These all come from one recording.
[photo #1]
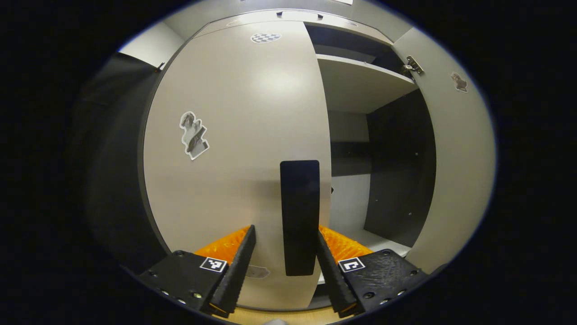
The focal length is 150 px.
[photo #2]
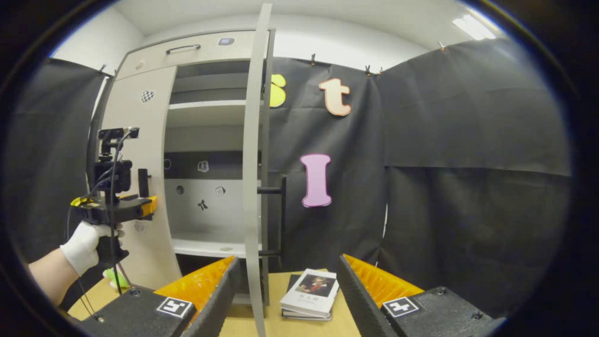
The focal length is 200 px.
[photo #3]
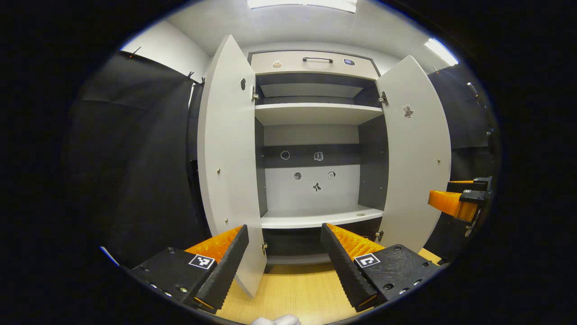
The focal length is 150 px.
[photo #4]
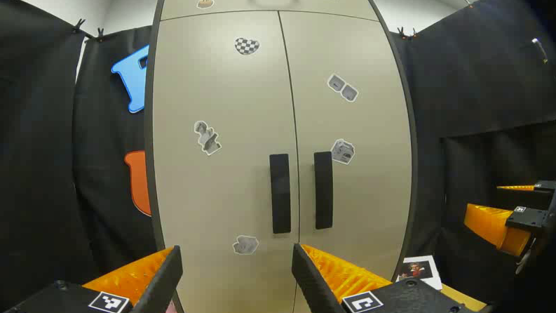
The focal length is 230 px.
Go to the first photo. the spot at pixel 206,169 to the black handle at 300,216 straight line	11.4 cm.
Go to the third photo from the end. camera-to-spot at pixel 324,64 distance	112.1 cm.
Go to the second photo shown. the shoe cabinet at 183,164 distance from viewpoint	70.6 cm.
